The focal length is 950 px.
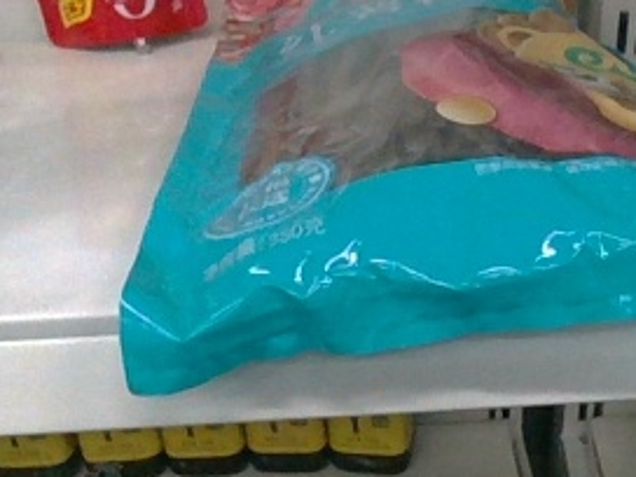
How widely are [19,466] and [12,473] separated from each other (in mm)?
10

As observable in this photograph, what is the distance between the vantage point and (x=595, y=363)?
261 millimetres

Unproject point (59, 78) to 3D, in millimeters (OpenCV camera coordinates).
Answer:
(-135, -84, 522)

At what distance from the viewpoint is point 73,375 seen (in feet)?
0.957

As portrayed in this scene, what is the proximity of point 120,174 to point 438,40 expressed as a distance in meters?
0.141

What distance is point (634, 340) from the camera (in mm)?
255

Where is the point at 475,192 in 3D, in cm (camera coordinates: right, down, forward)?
(4.5, -1.3, 26.3)

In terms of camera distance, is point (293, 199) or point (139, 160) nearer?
point (293, 199)

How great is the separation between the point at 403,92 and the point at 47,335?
0.142 metres

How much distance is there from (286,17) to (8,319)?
0.282m

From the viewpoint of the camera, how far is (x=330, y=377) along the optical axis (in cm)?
26.8

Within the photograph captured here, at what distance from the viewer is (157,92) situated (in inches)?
19.35

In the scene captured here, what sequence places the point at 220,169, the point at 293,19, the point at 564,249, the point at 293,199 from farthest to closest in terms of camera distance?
the point at 293,19
the point at 220,169
the point at 293,199
the point at 564,249

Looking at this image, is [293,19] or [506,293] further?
[293,19]

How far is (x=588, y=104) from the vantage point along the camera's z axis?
0.316m

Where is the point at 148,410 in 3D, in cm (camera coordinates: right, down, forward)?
(-5.0, 5.2, 28.5)

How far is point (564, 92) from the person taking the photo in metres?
0.322

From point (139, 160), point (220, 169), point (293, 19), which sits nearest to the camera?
point (220, 169)

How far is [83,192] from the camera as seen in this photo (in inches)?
15.17

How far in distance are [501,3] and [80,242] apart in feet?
0.657

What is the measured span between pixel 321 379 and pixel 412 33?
0.179 metres

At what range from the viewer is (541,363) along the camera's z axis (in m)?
0.262

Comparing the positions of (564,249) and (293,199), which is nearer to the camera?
(564,249)
